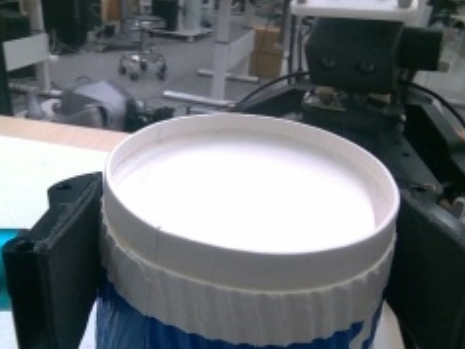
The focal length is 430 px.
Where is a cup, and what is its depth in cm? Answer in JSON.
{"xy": [243, 288], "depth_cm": 7.1}
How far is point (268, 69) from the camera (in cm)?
340.1
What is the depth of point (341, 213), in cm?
8.7
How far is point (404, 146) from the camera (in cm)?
19.1
